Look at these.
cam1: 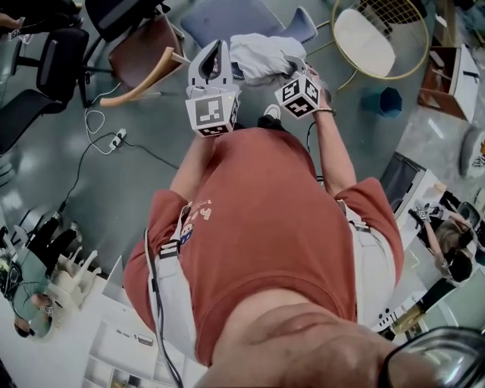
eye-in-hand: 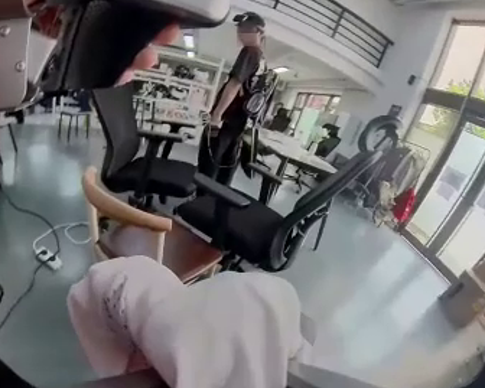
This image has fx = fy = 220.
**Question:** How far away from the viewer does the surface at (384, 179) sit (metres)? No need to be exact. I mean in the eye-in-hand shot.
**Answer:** 3.9 m, roughly.

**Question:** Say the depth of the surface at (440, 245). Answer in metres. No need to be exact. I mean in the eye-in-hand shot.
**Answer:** 2.9 m, roughly.

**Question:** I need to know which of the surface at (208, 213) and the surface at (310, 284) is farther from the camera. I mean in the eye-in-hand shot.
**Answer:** My answer is the surface at (310, 284).

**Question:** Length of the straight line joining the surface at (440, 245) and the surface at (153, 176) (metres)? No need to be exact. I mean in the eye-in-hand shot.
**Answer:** I'd say 4.3 m.

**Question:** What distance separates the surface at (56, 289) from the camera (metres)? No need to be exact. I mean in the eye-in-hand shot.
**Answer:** Roughly 0.9 m.

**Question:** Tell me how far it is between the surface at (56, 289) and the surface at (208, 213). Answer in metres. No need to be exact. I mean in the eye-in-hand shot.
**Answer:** 1.0 m

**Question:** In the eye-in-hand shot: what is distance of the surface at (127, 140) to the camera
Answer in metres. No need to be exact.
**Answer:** It's 1.4 m away.

